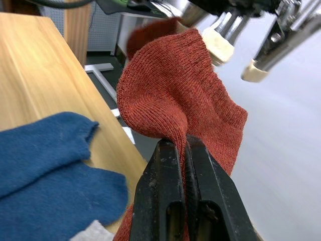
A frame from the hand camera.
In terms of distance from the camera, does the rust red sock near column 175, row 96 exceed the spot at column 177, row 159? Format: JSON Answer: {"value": true}
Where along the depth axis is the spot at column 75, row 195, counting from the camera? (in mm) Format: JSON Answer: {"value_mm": 228}
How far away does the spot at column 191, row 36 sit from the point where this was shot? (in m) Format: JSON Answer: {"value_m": 0.111}
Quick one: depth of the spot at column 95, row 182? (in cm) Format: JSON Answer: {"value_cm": 24.6}
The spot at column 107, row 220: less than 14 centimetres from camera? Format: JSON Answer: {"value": false}
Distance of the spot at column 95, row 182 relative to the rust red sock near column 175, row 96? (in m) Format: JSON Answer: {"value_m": 0.188}
